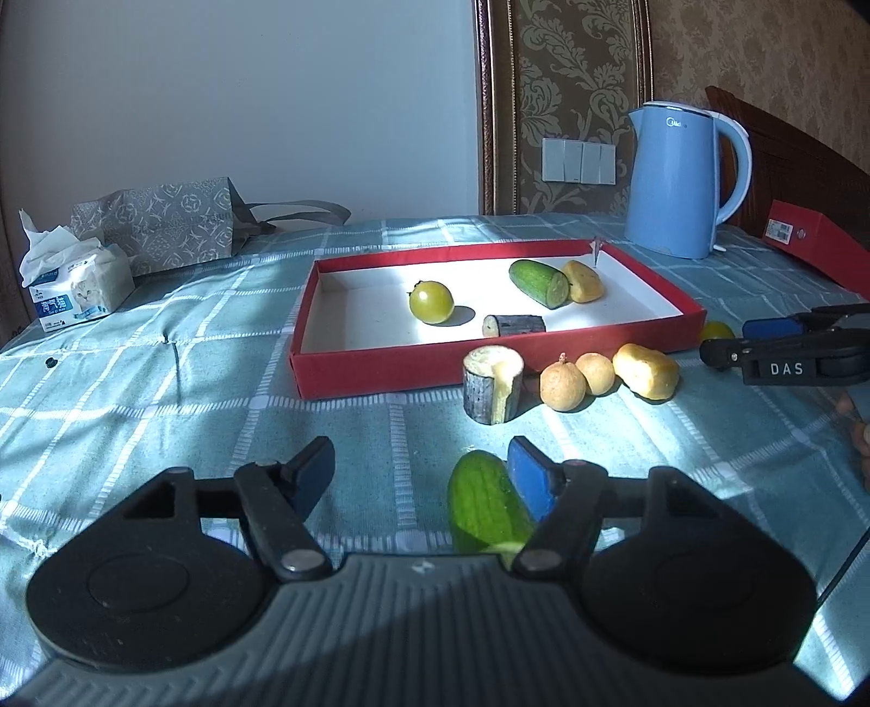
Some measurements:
Operator: Of the statements the yellow-green tomato near (430,300) is nearer or the blue kettle is nearer, regarding closeness to the lens, which one is an error?
Robot: The blue kettle is nearer
Operator: Which way would a fan aimed from the yellow-green tomato near (430,300) at the blue kettle push the air, left or right as seen by the camera?
Robot: Right
Operator: If the blue kettle and the yellow-green tomato near (430,300) got mixed up and traded places, where would the yellow-green tomato near (430,300) sit relative to the blue kettle afterward, left or right?
Robot: Right
Operator: Which side edge, left or right, would the grey patterned bag near (167,227) leave the frame through if it took the shortest horizontal path out?
Robot: Left
Operator: Which way does the grey patterned bag near (167,227) travel if it's shoved outward, away from the photo's middle, left or right?
Robot: Left
Operator: Suppose we store range-from-camera for the blue kettle and the yellow-green tomato near (430,300). Which gets the maximum of the two ranges, the blue kettle or the yellow-green tomato near (430,300)?
Robot: The blue kettle
